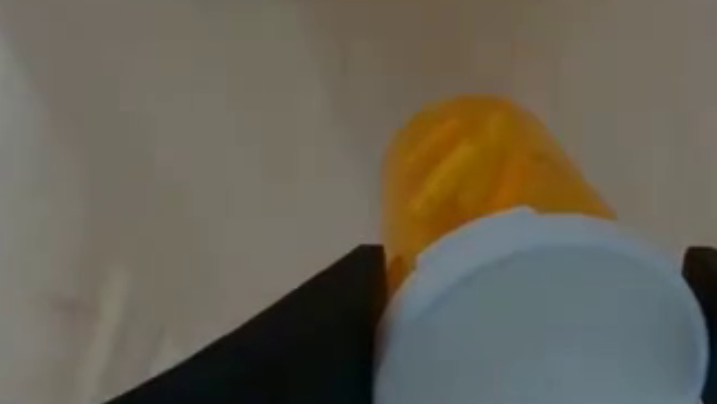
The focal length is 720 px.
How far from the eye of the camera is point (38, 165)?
0.840 feet

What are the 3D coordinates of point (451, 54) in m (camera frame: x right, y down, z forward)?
(0.024, -0.037, 0.179)

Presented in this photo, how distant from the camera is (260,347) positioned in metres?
0.075

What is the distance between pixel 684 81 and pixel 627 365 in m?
0.112

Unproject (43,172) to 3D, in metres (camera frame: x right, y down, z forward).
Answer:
(-0.102, -0.010, 0.257)

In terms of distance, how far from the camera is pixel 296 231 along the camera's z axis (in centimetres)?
20.7

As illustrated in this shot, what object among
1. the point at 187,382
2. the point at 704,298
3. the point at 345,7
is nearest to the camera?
the point at 187,382

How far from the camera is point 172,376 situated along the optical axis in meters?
0.070

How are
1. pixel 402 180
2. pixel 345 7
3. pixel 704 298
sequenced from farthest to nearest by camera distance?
pixel 345 7
pixel 402 180
pixel 704 298

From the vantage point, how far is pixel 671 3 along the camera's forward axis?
0.166m

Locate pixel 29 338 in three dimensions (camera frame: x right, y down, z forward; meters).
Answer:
(-0.119, 0.050, 0.290)

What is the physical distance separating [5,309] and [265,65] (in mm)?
160

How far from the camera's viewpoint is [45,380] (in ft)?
0.982

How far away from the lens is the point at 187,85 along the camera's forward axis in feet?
0.626

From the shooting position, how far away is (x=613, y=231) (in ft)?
0.276

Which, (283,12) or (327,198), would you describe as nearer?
(283,12)

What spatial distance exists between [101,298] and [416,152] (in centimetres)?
17.8

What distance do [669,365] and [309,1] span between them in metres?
0.124

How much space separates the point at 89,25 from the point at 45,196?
94 mm

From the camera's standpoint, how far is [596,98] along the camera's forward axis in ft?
0.590

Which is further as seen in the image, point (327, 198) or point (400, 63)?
point (327, 198)

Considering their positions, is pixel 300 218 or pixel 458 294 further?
pixel 300 218
